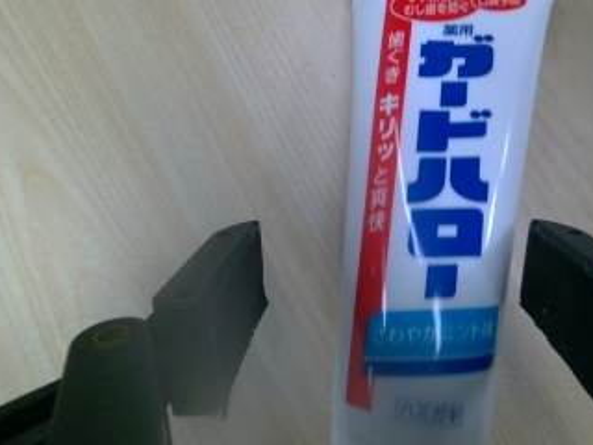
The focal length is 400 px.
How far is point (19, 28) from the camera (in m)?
0.13
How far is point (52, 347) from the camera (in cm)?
12.7
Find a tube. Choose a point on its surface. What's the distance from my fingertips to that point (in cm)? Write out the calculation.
Where the fingertips would meet: at (388, 245), depth: about 11.2 cm
Tube: at (438, 206), depth: about 9.5 cm
Ahead = object depth - fingertip depth = 9.5 - 11.2 = -1.7 cm
Right of the fingertips: about 1.0 cm
Down from the fingertips: about -1.0 cm
Straight-line distance = sqrt(ahead^2 + right^2 + down^2) = sqrt((-1.7)^2 + 1.0^2 + (-1.0)^2) = 2.2 cm
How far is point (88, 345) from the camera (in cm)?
6.0
